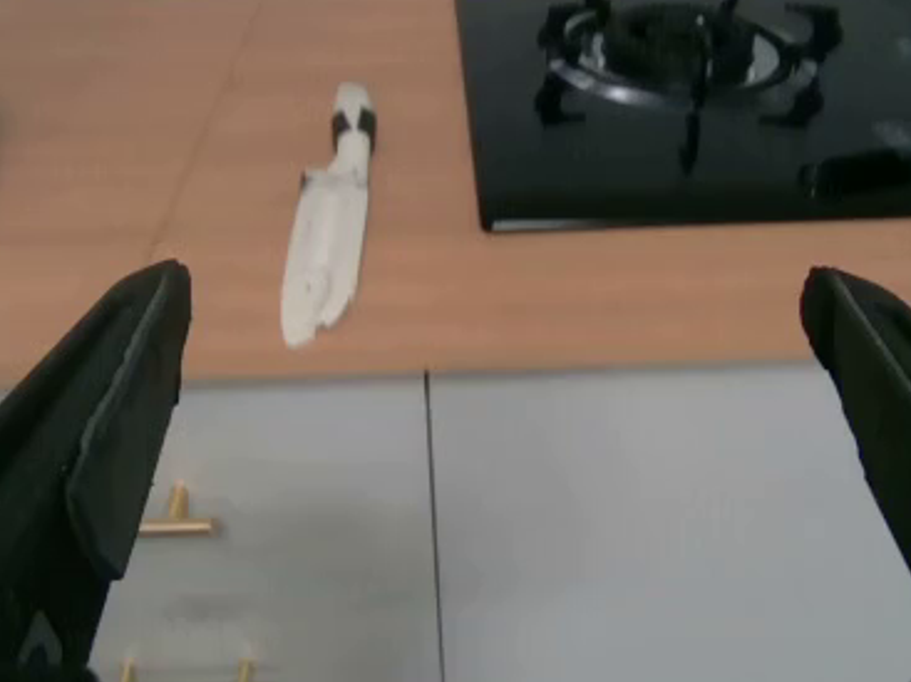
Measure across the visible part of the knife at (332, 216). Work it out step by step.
True size ≈ 3.9 cm
Edges: (297, 212), (366, 221)
Size in pixels = √((366 − 297)² + (221 − 212)²) = 70 px
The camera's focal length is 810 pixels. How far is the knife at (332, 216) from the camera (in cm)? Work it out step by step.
Depth = focal length × true size / size in pixels = 810 × 3.9 / 70 = 45.1 cm
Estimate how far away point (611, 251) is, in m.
0.456
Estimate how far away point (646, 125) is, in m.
0.562
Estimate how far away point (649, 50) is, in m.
0.630
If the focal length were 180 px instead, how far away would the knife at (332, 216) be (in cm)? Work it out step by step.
Depth = focal length × true size / size in pixels = 180 × 3.9 / 70 = 10.0 cm
